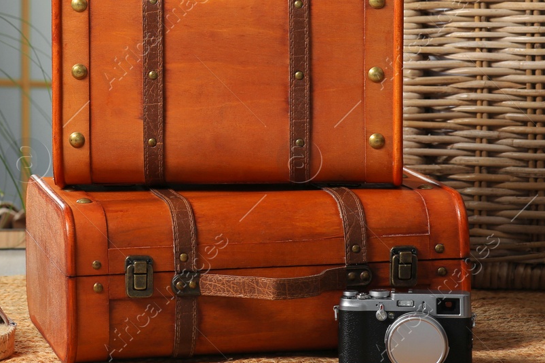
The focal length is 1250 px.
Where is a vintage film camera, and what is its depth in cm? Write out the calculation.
Location: (406, 330)
Opposite edges: (337, 328), (472, 332)
Apparent size = √((472 − 337)² + (332 − 328)²) = 135 px
True size ≈ 12.4 cm
Distance = focal length × true size ÷ apparent size = 1250 × 12.4 ÷ 135 = 114.8 cm
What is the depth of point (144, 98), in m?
1.226
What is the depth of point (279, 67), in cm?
122.9
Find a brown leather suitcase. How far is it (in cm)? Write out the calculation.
Location: (229, 264)
Opposite edges: (30, 283), (467, 241)
Apparent size = √((467 − 30)² + (283 − 241)²) = 439 px
True size ≈ 41.5 cm
Distance = focal length × true size ÷ apparent size = 1250 × 41.5 ÷ 439 = 118.2 cm
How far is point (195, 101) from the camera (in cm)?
122.6
